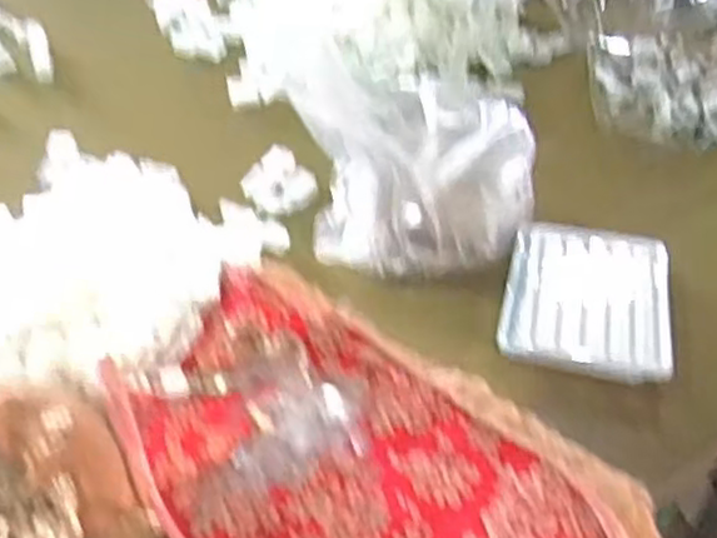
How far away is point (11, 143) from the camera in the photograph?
76.7cm

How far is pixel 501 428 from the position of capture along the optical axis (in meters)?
0.516

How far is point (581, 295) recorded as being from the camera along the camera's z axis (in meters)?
0.604

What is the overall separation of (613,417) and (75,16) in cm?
71.8

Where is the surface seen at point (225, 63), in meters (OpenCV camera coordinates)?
(-0.130, -0.201, 0.870)

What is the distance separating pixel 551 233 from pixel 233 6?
46.3 centimetres

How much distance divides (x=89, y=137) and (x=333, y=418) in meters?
0.395

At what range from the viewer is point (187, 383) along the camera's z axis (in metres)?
0.520

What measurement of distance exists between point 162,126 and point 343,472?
0.417m

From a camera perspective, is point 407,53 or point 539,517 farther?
point 407,53

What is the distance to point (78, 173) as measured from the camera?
69.1cm

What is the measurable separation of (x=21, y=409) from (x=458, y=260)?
30.2 cm

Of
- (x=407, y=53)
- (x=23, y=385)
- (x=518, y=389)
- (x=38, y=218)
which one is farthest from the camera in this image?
(x=407, y=53)

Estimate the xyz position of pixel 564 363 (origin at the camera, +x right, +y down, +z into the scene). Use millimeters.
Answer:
(132, 60, 564)

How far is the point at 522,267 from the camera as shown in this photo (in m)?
0.627

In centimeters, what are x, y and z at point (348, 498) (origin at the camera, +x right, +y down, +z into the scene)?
(-0.5, 12.6, 48.6)

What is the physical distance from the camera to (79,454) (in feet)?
1.524

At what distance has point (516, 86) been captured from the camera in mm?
847

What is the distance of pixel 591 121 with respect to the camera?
2.667 ft

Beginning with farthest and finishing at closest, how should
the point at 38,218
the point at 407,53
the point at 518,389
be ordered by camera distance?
1. the point at 407,53
2. the point at 38,218
3. the point at 518,389

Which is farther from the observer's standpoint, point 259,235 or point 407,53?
point 407,53

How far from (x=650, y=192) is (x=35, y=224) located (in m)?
0.514

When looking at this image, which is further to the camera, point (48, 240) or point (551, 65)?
point (551, 65)
